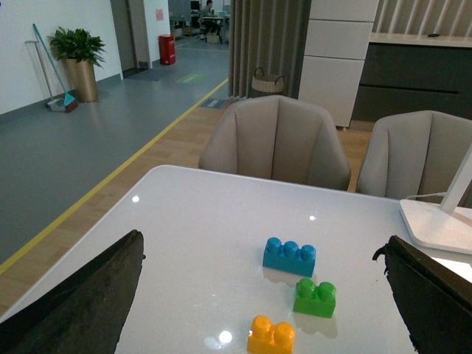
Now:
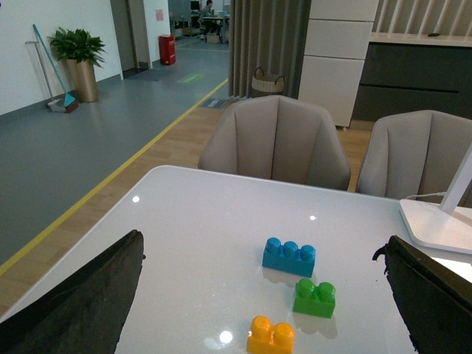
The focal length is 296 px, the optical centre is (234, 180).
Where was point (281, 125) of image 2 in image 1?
[281, 125]
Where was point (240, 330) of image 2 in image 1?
[240, 330]
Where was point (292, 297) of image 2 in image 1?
[292, 297]
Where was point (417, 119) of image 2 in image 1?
[417, 119]
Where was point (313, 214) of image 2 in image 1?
[313, 214]
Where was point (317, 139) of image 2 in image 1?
[317, 139]
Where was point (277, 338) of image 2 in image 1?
[278, 337]
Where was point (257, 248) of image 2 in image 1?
[257, 247]
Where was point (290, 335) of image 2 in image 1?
[290, 334]
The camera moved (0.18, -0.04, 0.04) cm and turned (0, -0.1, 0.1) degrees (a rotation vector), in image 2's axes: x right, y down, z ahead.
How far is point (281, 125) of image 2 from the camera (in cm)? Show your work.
In image 1: (281, 125)
Lens distortion: small
With the camera's turn undone = (281, 125) rotated by (0, 0.1, -0.1) degrees = (281, 125)
Parallax in x = 281 - 281 = 0 px, too small to triangulate
Estimated depth ~ 90.9 cm
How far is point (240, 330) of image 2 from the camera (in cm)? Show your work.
In image 1: (240, 330)
Lens distortion: small
With the camera's turn undone = (240, 330) rotated by (0, 0.1, -0.1) degrees = (241, 330)
Parallax in x = 241 - 240 = 1 px, too small to triangulate
Estimated depth ~ 46.3 cm
